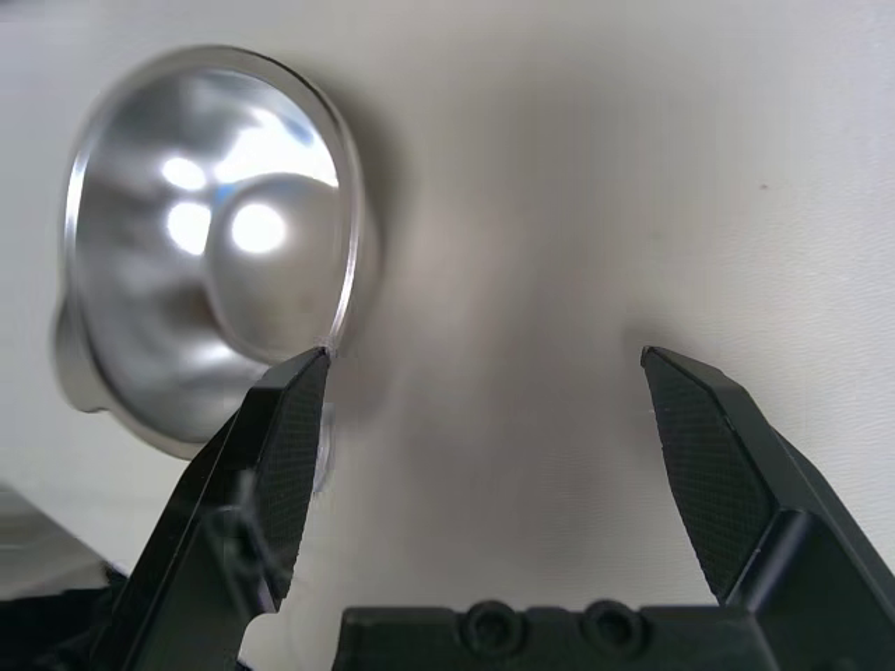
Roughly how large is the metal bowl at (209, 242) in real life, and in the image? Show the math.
Actual size ≈ 11.9 cm
Edge pixels: (171, 453), (245, 52)
Size in the image = √((245 - 171)² + (453 - 52)²) = 408 px
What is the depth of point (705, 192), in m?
0.130
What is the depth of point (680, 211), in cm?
13.3
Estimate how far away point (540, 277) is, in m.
0.150
